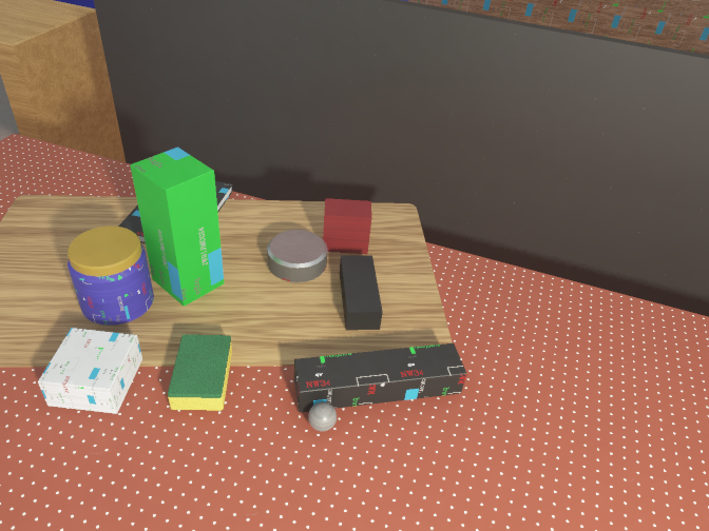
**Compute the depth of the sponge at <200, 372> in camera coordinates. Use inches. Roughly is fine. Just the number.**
26

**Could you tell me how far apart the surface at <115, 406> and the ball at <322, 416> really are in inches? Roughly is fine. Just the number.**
9

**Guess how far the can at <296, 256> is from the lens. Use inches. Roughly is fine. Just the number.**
32

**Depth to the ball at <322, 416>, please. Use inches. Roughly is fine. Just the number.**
25

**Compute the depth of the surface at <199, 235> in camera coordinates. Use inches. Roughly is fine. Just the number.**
29

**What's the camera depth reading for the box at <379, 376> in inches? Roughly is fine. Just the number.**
26

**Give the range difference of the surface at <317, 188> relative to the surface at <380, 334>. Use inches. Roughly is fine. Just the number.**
21

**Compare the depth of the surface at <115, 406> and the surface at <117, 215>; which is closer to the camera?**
surface at <115, 406>

